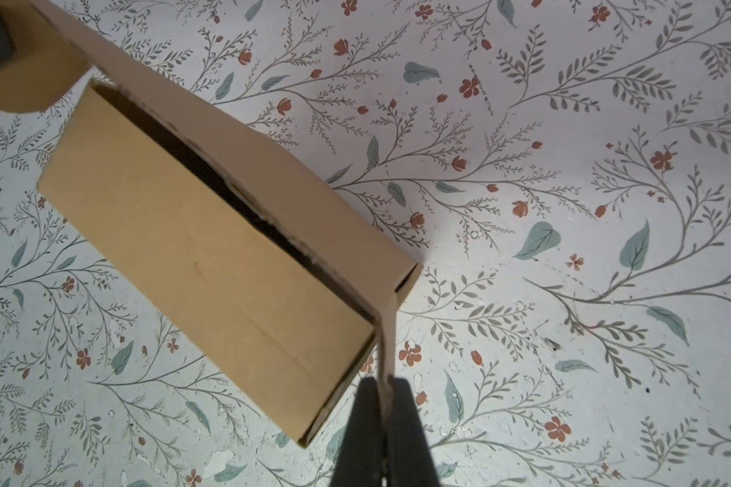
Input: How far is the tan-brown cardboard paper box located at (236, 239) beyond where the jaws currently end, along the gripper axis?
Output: ~1.9 inches
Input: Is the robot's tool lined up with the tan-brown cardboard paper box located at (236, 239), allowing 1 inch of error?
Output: nope
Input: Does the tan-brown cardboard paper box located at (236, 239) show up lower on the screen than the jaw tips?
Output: nope
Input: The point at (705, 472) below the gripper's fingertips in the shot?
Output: yep
